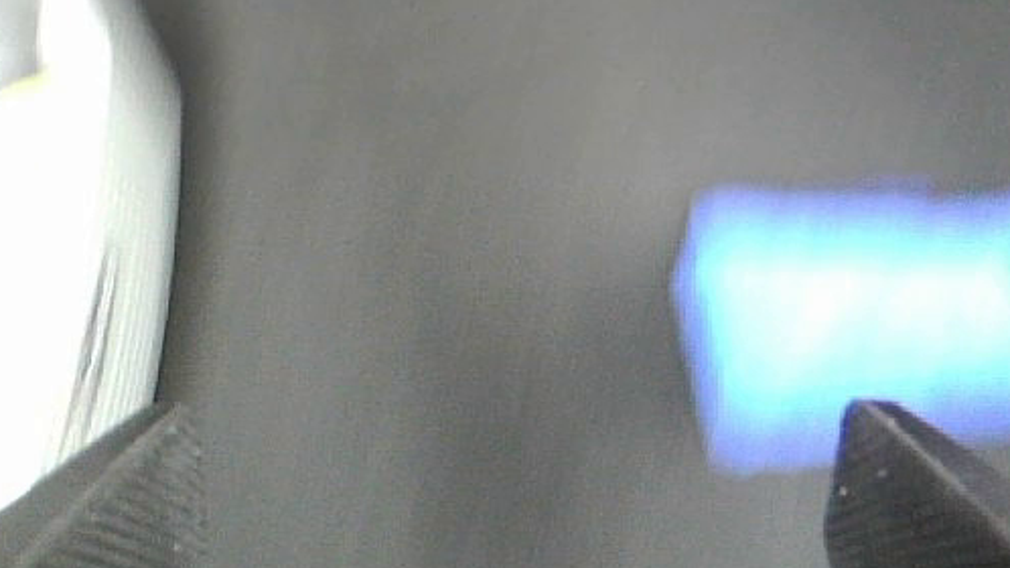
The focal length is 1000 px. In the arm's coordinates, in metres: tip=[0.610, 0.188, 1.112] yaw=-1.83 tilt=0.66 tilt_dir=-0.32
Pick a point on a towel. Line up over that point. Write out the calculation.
Towel: pixel (885, 323)
Going straight down, the gripper lands at: (457, 503)
Error right in the image ≈ 0.215 m
Error up in the image ≈ 0.091 m
Image right, in the arm's axes = (cos(yaw), sin(yaw)) = (cos(-1.83), sin(-1.83)) = (-0.256, -0.967)
Image up, in the arm's axes = (-sin(yaw), cos(yaw)) = (0.967, -0.256)
Move = error right × image right + error up × image up = 0.215 × (-0.256, -0.967) + 0.091 × (0.967, -0.256) = (0.033, -0.231) m
Goal = tip + move = (0.610, 0.188) + (0.033, -0.231) = (0.643, -0.043) m
Distance to move = √(0.033² + (-0.231)²) = 0.233 m
Already lined up (within 0.02 m)? 0.233 ≥ 0.02, so no
